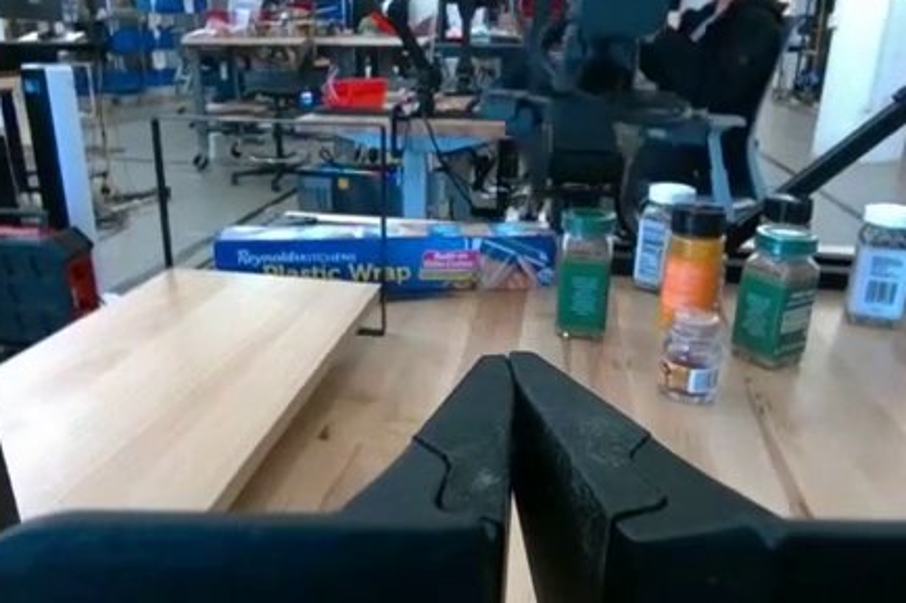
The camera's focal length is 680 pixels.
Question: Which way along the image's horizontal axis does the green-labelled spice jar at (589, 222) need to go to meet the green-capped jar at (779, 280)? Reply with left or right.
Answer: Right

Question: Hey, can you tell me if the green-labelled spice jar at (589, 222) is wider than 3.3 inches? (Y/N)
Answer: N

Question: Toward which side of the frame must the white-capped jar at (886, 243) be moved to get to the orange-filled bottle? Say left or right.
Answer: Left

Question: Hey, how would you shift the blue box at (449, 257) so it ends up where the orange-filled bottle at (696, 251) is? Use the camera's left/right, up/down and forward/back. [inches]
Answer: Right: 8.2 inches; up: 0.2 inches; back: 4.2 inches

